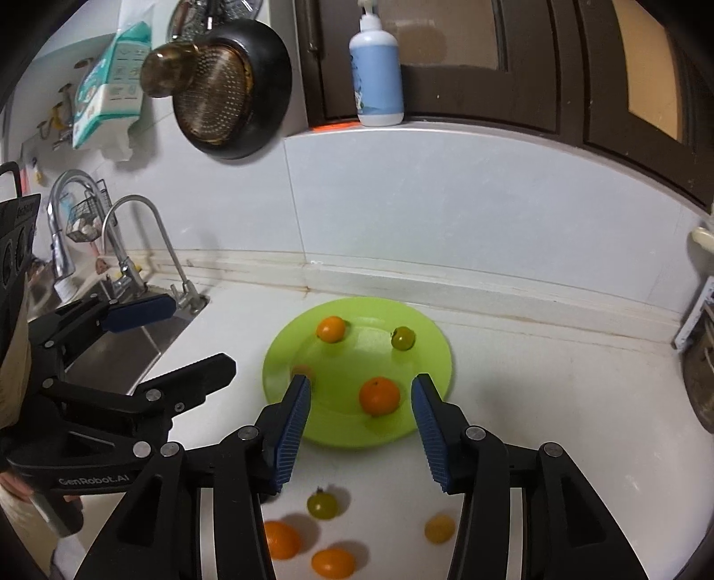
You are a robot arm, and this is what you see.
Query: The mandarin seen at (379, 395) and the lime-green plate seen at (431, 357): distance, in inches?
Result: 3.4 inches
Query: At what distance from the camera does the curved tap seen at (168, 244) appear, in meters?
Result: 0.376 meters
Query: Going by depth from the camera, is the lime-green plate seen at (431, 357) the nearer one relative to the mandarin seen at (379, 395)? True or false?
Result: false
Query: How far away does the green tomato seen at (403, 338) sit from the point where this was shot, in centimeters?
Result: 31.7 centimeters
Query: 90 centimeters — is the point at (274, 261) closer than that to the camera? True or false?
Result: true
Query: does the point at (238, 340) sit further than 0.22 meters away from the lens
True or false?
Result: true
